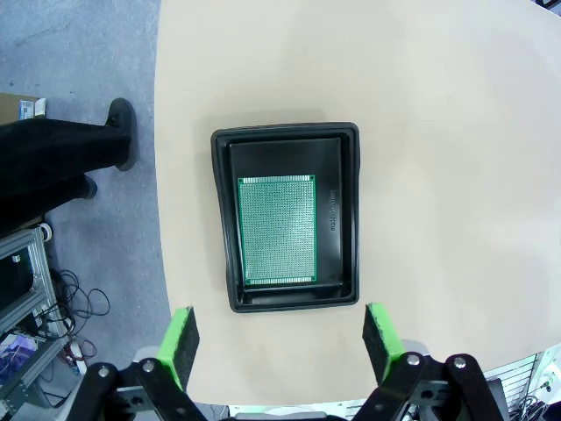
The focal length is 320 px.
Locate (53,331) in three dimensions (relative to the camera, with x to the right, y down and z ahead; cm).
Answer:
(-109.6, 56.3, 115.5)

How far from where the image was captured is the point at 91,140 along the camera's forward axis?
815 millimetres

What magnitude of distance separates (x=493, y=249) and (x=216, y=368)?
1.318ft

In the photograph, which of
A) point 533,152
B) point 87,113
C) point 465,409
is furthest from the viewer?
point 87,113

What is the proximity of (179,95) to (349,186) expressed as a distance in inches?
7.72

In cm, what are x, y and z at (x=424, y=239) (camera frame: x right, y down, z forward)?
(16.9, 3.0, 34.6)

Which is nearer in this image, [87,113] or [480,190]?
[480,190]

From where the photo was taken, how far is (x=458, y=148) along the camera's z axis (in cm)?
32.3

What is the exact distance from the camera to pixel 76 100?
107.6 cm

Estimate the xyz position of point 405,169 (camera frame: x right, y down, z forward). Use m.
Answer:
(0.136, -0.049, 0.326)

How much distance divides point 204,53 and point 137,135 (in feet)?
3.209

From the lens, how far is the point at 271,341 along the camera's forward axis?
0.367m

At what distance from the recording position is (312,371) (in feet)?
1.249

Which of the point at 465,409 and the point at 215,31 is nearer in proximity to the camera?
the point at 465,409

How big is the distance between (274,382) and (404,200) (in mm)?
286

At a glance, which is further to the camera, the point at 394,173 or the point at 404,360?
the point at 394,173

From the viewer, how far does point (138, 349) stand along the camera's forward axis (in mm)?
1358

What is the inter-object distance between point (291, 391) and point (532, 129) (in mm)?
490

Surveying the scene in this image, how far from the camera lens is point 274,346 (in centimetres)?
36.9

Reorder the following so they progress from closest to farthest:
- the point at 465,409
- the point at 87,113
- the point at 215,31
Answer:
1. the point at 465,409
2. the point at 215,31
3. the point at 87,113

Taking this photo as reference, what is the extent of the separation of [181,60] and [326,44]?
151 millimetres

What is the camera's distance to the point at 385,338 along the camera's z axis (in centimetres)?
10.7

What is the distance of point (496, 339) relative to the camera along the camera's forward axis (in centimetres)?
39.1
